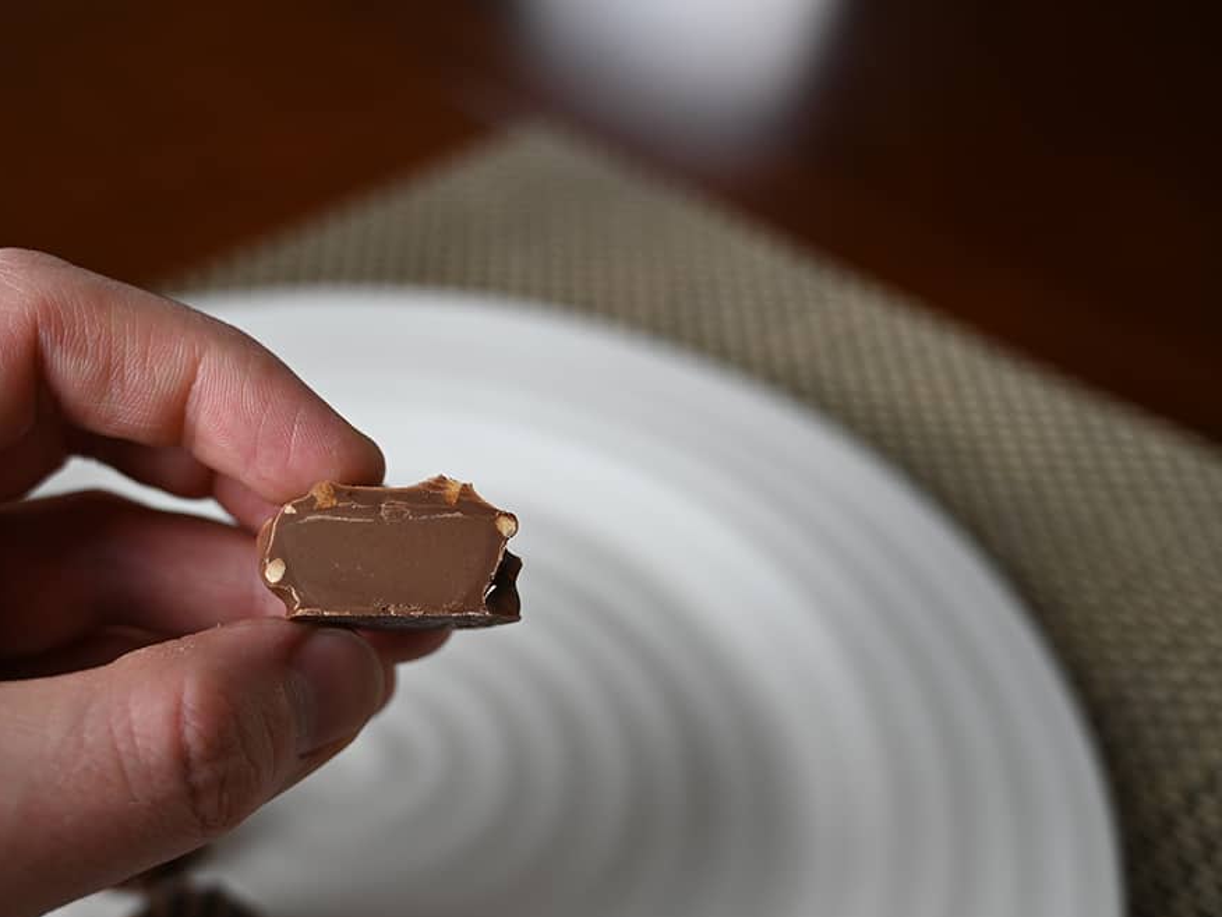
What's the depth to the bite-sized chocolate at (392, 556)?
Around 24.5 cm.
